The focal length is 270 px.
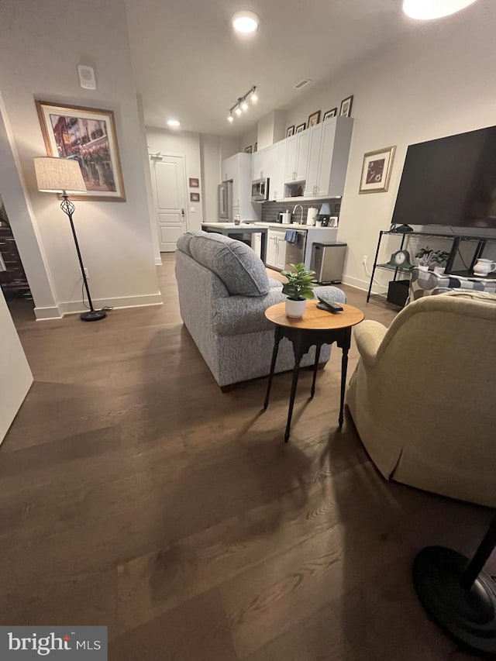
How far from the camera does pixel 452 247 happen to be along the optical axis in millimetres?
2670

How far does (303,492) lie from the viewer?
1135 millimetres

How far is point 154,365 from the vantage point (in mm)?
2035

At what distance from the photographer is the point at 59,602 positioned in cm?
80

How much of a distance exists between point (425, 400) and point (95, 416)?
5.34 feet

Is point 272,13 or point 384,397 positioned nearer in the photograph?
point 384,397

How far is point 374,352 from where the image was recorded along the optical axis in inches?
44.6

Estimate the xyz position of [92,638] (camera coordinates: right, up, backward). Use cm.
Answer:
(-43, -86, -74)

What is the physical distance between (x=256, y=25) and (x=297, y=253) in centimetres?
267

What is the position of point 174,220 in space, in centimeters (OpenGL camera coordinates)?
(-193, 290, -700)

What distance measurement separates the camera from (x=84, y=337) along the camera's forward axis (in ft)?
8.06

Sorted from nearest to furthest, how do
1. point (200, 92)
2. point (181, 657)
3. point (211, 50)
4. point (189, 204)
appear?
point (181, 657), point (211, 50), point (200, 92), point (189, 204)

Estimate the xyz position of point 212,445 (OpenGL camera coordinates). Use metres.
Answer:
(-0.18, -0.59, -1.36)

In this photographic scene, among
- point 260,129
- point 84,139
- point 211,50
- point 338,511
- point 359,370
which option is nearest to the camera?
point 338,511

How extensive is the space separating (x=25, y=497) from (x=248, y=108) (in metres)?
6.29

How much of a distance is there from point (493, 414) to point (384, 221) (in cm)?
340

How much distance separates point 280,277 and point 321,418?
184 centimetres

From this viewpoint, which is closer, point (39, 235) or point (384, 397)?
point (384, 397)

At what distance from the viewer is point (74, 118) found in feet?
8.08

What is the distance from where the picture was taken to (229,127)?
20.4ft

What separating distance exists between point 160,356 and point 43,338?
3.94 feet

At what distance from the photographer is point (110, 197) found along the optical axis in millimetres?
2783

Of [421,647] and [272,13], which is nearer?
[421,647]
